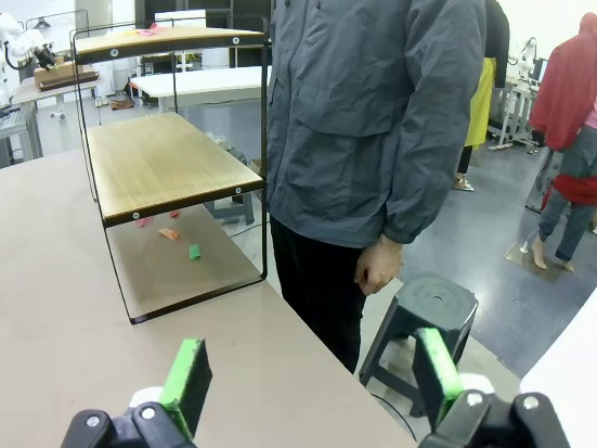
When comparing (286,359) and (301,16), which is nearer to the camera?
(286,359)

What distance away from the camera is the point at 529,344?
156.6 cm

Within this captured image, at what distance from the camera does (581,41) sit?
1498mm

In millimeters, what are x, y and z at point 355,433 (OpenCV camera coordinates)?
(60, 218, 364)

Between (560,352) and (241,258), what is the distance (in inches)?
20.26

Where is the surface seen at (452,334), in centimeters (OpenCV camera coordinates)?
(47.9, 34.1, 111.7)

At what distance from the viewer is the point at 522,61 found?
4.43 m

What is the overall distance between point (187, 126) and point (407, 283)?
0.92 meters

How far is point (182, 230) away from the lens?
0.68 m

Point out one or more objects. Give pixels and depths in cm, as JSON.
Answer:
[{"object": "shelf", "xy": [166, 156], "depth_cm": 55.1}, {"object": "dark stool", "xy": [430, 303], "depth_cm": 120.8}]

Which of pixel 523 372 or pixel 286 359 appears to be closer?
pixel 286 359

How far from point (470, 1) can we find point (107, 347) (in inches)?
26.80

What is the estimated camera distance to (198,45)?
1.189 ft

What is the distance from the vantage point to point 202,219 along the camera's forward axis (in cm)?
71.8

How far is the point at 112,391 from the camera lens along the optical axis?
0.38 metres

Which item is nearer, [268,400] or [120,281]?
[268,400]

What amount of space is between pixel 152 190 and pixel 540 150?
5113 millimetres

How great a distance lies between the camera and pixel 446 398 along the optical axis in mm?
97
